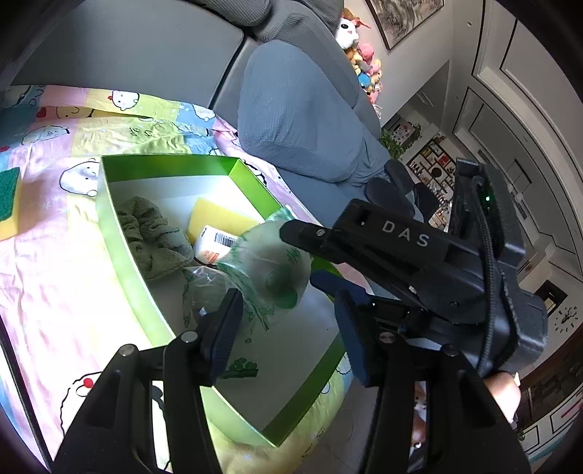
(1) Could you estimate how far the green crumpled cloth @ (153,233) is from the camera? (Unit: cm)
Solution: 18.8
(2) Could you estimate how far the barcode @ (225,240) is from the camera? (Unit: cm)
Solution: 20.8
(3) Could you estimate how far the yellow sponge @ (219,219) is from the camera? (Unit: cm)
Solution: 26.2
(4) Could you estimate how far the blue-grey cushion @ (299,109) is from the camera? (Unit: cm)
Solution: 51.7
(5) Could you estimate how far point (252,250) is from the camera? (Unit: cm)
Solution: 16.2
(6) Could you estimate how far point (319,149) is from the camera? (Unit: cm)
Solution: 68.3
